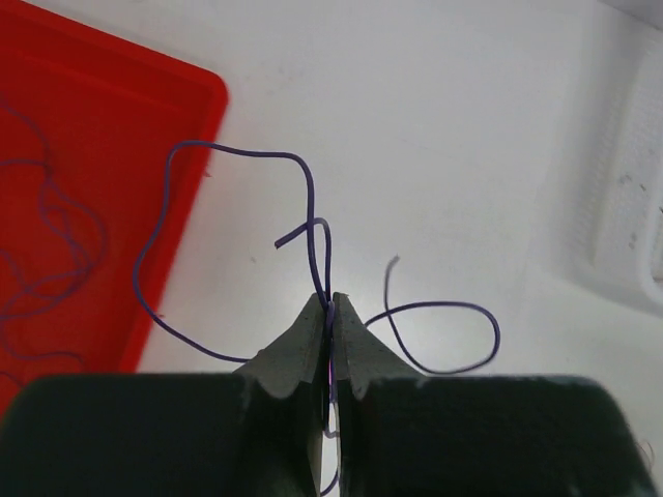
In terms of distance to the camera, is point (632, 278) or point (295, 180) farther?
point (632, 278)

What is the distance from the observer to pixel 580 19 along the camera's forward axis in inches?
19.10

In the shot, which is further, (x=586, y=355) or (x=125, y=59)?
(x=586, y=355)

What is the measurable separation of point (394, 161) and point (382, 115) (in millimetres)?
53

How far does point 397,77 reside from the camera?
0.451 metres

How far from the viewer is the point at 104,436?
3.0cm

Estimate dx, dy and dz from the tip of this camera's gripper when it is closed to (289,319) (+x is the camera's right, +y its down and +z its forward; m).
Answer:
(-0.030, 0.045, 0.276)

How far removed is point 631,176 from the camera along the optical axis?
18.50 inches

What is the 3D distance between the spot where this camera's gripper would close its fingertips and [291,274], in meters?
0.280

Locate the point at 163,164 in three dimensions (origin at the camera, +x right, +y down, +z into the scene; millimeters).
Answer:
(-159, -99, 411)

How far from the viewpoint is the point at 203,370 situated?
413 mm

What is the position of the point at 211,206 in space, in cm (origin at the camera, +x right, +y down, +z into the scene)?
(-11.2, -5.6, 42.0)

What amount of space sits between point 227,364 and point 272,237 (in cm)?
13.9

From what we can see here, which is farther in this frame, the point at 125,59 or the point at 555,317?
the point at 555,317

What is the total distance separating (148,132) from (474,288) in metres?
0.389

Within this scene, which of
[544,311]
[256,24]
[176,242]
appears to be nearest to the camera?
[176,242]

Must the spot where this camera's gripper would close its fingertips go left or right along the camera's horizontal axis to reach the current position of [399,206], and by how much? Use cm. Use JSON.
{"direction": "right", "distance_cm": 9.0}

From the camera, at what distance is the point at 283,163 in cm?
43.1

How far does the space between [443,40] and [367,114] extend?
0.133m

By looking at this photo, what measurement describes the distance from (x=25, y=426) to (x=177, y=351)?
1.330 ft

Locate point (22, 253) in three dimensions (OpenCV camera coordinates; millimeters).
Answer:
(-285, -8, 389)

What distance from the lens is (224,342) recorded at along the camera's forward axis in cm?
41.6

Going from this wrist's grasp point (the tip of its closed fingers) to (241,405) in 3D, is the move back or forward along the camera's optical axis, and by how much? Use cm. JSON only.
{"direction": "back", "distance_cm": 11.3}

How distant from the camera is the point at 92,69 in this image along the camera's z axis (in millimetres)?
383

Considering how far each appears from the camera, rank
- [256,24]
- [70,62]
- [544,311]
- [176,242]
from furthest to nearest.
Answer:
[544,311] → [256,24] → [70,62] → [176,242]

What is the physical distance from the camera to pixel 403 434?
31 mm

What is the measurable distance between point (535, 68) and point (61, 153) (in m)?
0.539
